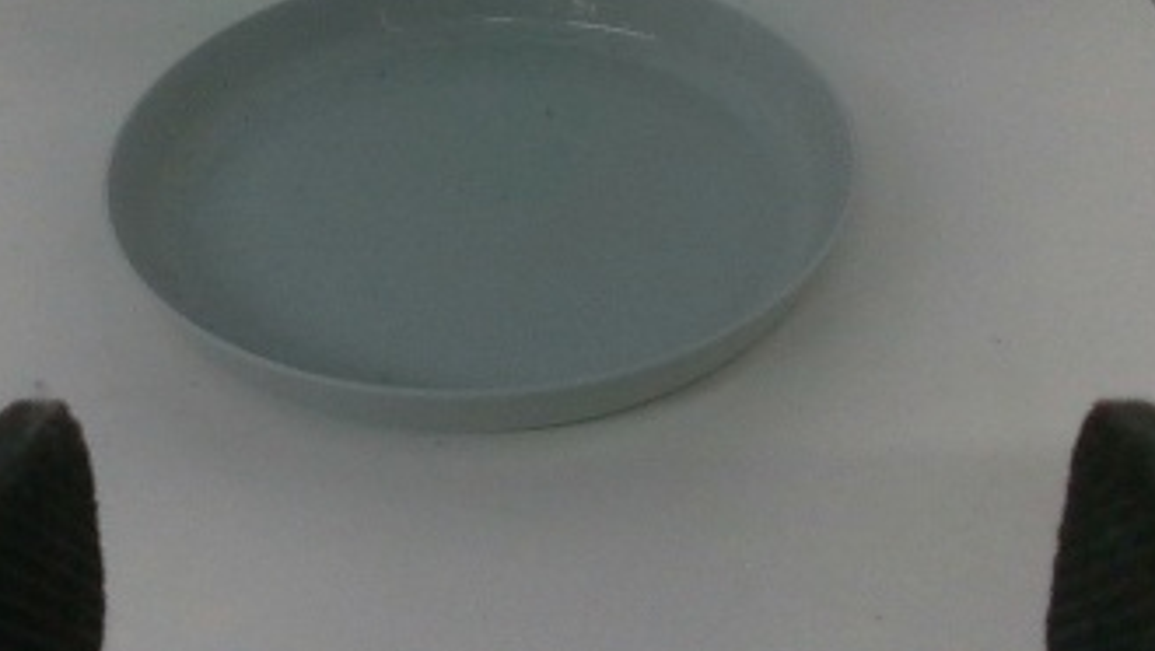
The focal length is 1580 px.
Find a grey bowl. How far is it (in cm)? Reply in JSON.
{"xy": [477, 187], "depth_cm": 40.5}
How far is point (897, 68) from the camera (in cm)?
45.7
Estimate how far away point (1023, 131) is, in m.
0.428
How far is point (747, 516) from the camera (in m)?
0.318
